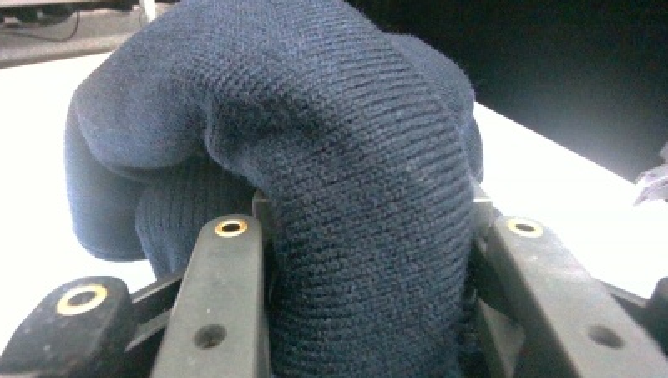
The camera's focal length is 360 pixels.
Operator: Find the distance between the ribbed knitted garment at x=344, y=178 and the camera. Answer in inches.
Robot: 2.7
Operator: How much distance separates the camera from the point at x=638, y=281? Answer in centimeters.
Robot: 28.5
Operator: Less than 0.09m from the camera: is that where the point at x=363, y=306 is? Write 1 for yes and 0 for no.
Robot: 1
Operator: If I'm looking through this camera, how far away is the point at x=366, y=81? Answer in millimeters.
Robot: 73
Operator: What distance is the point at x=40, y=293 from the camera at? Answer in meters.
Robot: 0.186
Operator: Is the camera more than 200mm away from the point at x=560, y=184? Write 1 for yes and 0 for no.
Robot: 1
